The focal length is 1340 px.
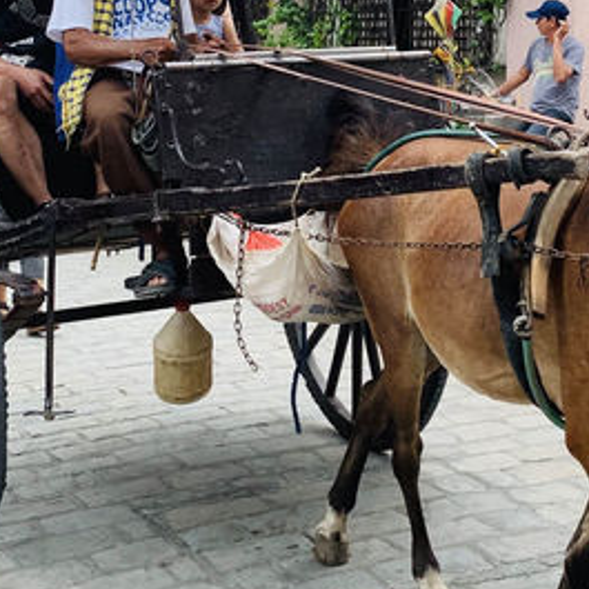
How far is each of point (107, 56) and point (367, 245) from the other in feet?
3.72

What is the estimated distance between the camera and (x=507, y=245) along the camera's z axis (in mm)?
3484

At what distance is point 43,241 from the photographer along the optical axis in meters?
4.88

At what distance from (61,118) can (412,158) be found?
4.86 feet

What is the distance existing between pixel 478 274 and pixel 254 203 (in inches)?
34.0

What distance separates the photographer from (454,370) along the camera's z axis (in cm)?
408

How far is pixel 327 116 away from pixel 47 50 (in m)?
1.47

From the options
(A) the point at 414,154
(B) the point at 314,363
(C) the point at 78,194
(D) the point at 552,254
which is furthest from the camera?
(B) the point at 314,363

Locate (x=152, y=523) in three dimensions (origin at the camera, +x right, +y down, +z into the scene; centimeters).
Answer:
(-52, 84, 516)

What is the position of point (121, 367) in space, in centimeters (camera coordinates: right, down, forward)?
(-95, 40, 765)

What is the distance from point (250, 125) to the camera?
15.1 ft

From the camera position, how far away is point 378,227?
4466 millimetres

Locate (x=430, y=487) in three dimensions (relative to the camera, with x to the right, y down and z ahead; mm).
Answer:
(544, 765, 5430)

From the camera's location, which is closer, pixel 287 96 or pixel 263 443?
pixel 287 96

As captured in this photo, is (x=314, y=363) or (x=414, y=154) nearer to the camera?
(x=414, y=154)

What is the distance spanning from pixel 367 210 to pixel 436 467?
5.12ft

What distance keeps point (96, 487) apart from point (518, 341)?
250 cm

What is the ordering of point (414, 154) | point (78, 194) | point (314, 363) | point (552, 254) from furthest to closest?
point (314, 363) → point (78, 194) → point (414, 154) → point (552, 254)

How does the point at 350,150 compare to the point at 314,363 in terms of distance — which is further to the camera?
the point at 314,363

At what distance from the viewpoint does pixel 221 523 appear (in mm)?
5130

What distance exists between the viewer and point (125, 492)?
5.52m

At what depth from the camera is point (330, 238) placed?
467cm

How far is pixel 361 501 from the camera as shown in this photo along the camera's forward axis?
17.5ft
